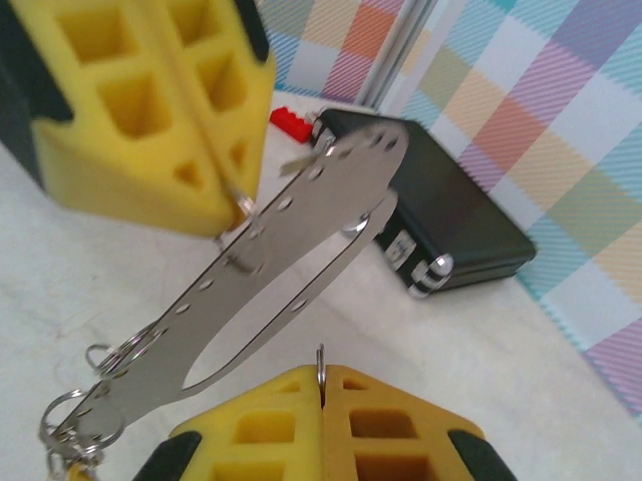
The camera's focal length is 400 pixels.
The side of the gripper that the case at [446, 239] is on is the right.
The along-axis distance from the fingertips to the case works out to 0.322 m.
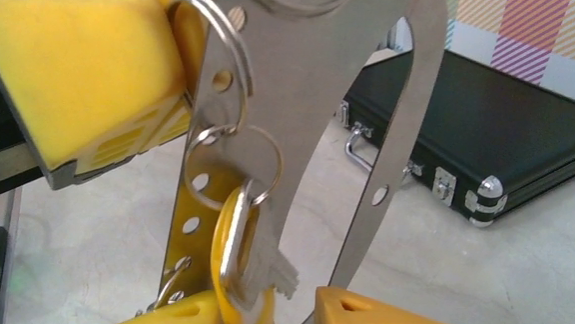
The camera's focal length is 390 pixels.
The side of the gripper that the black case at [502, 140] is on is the right.
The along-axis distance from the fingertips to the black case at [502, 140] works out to 0.322 m.
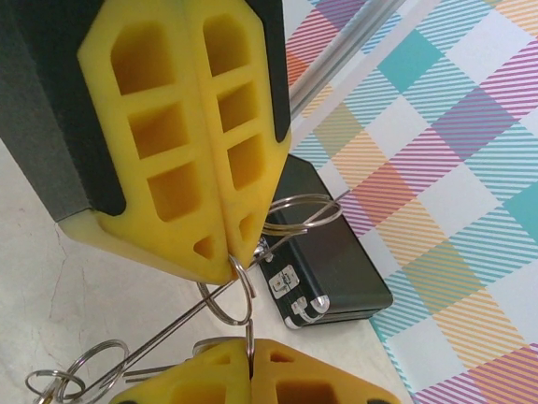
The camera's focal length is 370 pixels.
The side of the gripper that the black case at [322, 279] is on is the right.
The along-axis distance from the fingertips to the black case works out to 0.300 m.
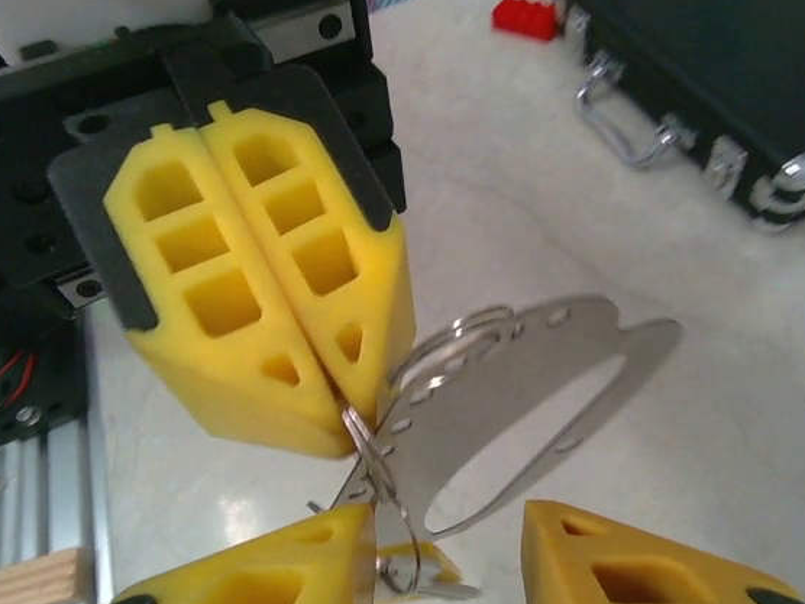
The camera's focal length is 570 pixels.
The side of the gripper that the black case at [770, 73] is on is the right.
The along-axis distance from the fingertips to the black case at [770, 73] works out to 0.359 m.
